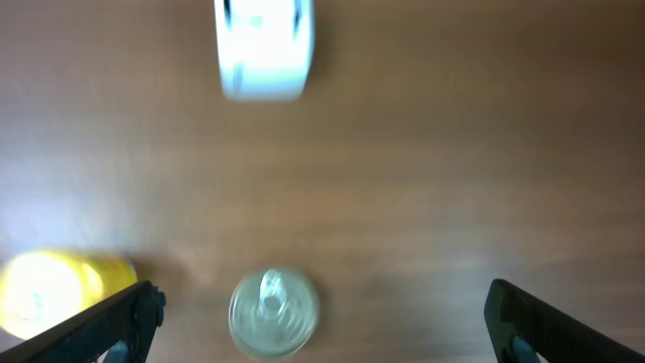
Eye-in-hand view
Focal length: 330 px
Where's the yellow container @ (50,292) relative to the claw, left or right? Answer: Easy: left.
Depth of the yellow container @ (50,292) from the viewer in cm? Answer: It's roughly 20.5 cm from the lens.
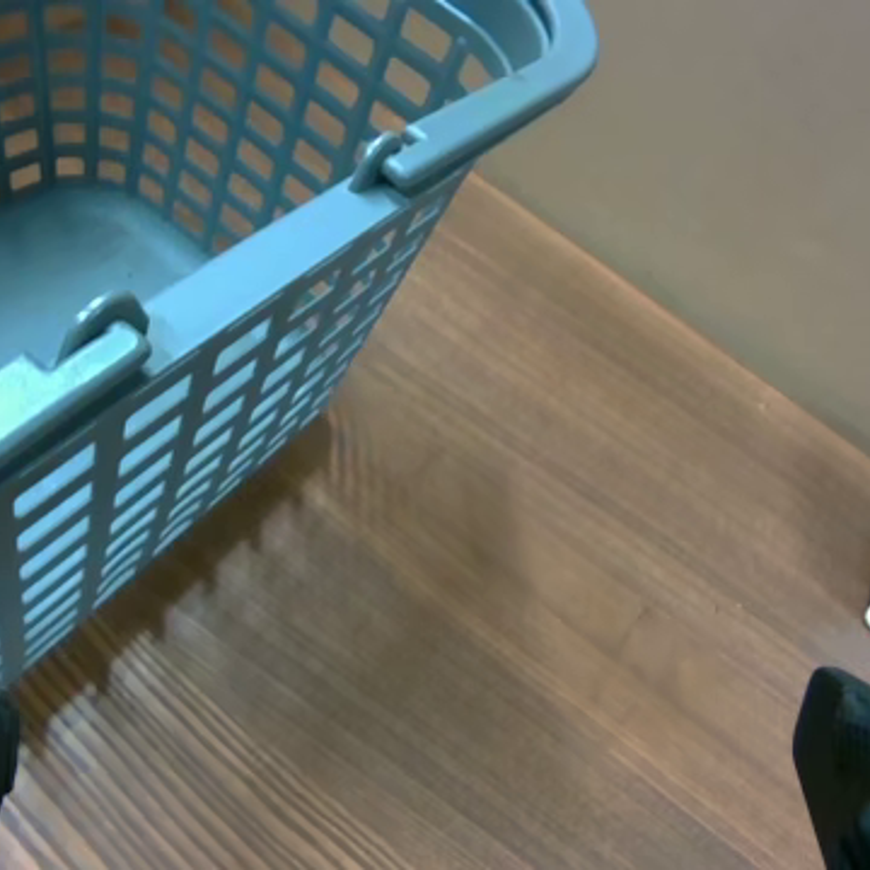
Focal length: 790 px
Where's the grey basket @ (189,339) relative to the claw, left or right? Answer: Easy: left.
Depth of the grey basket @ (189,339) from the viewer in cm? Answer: It's roughly 16.9 cm from the lens.
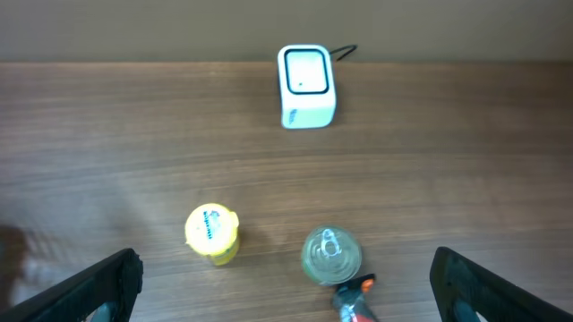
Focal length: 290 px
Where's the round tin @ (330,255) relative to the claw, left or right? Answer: Easy: right.
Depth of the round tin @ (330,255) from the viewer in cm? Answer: It's roughly 38.0 cm from the lens.
